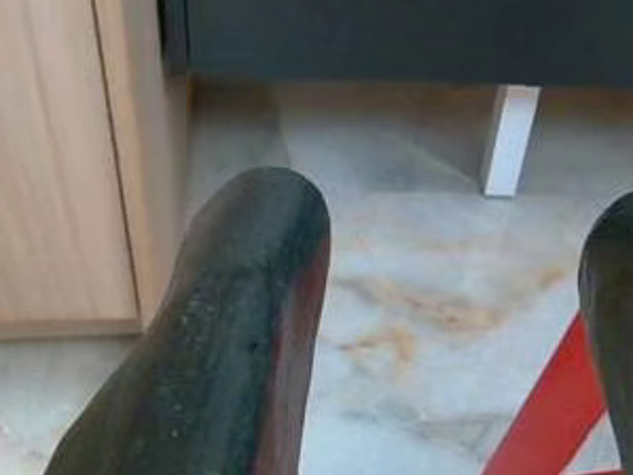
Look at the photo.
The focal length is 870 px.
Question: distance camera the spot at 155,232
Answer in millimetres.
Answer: ~711 millimetres.

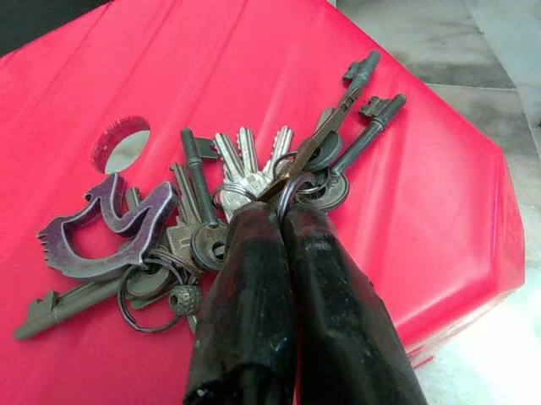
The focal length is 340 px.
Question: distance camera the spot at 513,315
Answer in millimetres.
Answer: ~467 millimetres.

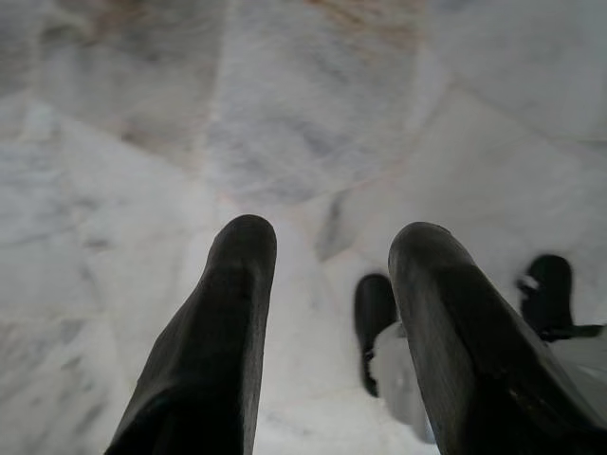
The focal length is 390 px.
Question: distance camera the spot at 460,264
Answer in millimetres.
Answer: ~78 millimetres.

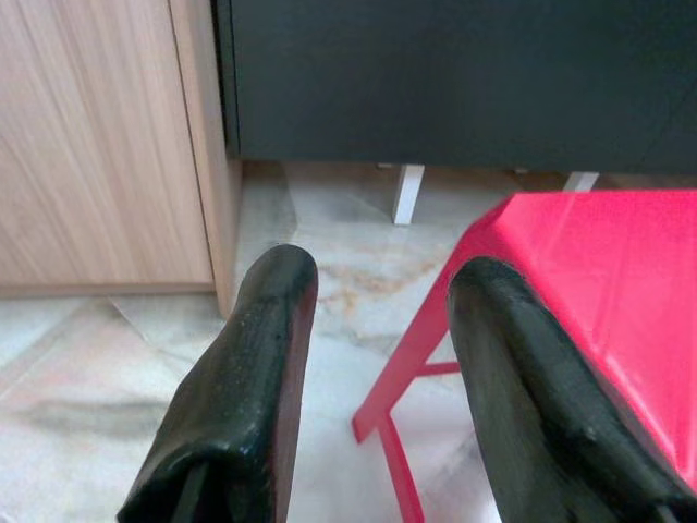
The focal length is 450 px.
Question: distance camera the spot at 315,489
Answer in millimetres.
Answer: ~593 millimetres.

